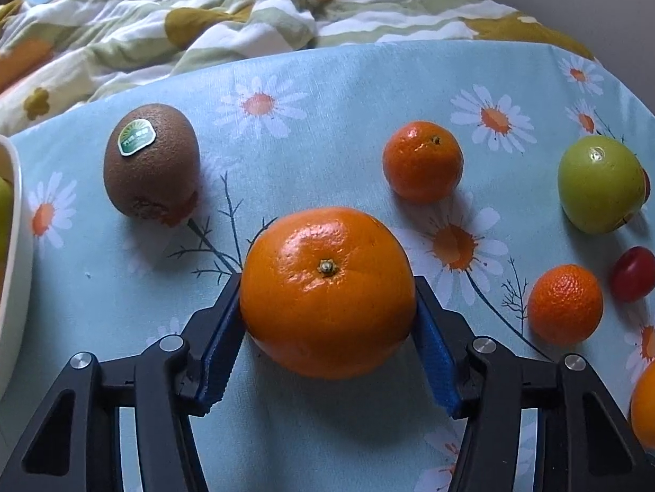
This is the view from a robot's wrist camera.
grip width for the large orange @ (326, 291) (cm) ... 5
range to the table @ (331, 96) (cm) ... 19
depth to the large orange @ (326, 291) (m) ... 0.08
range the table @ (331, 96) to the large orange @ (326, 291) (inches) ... 5
